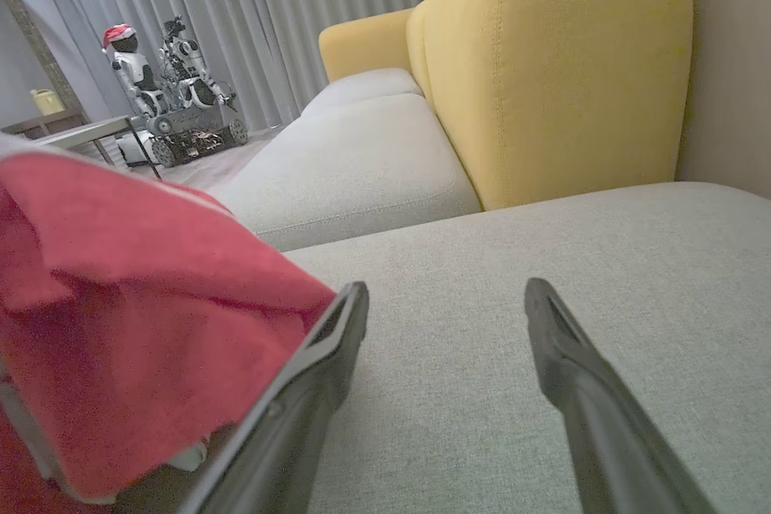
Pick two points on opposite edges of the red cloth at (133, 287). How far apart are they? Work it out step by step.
Actual size ≈ 14.2 cm
Edges: (133, 177), (133, 480)
Size in pixels = 480 − 177 = 303 px
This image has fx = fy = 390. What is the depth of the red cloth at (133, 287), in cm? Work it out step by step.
Distance = focal length × actual size ÷ size in pixels = 390 × 14.2 ÷ 303 = 18.3 cm
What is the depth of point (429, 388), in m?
0.25
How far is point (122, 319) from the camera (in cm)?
16.5
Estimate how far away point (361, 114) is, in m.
1.24
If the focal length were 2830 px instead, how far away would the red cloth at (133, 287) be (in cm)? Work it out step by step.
Distance = focal length × actual size ÷ size in pixels = 2830 × 14.2 ÷ 303 = 132.6 cm
